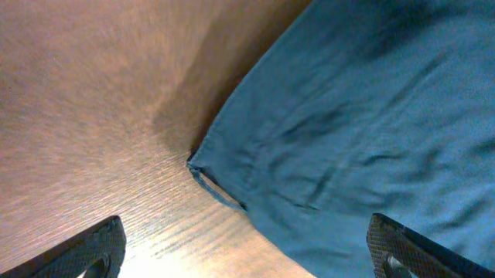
* **distance from fingertips to the blue fabric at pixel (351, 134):** 129 millimetres.
